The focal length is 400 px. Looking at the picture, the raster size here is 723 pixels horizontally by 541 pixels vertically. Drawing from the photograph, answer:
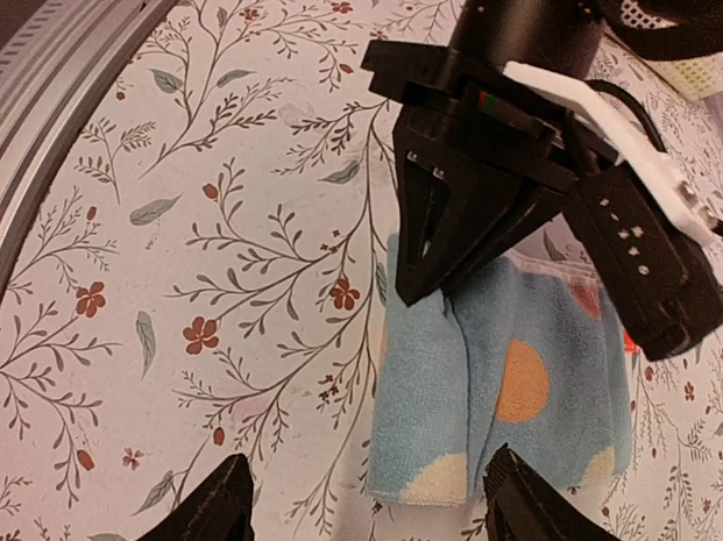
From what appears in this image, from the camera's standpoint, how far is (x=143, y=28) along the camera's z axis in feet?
0.765

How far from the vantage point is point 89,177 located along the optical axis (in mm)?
188

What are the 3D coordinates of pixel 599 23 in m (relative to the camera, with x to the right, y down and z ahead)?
(0.087, -0.091, 0.108)

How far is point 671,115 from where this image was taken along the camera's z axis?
37.2 cm

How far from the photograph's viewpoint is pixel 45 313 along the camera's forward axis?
159mm

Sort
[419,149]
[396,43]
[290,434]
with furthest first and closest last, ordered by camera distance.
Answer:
[290,434] > [419,149] > [396,43]

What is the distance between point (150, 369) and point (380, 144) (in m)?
0.181

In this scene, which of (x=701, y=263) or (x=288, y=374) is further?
(x=288, y=374)

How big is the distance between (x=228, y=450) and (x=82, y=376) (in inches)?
3.19

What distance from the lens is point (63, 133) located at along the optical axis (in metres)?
0.192

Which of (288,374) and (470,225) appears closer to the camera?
(470,225)

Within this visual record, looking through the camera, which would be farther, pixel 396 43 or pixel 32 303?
pixel 32 303

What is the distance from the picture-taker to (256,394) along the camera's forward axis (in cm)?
17.3

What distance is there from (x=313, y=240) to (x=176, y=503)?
14.8 cm

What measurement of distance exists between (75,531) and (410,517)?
6.55 inches

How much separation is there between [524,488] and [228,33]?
0.312m

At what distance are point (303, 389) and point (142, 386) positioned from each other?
77 millimetres

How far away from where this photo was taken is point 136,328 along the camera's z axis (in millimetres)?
170

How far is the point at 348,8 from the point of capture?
28.4 cm

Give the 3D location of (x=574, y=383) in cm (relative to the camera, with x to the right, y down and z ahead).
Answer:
(11.8, 6.3, 19.3)

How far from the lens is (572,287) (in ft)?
0.716

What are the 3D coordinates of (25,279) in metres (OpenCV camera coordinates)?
(-0.181, 0.005, 0.161)

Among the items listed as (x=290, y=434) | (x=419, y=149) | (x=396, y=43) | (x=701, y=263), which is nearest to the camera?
(x=701, y=263)
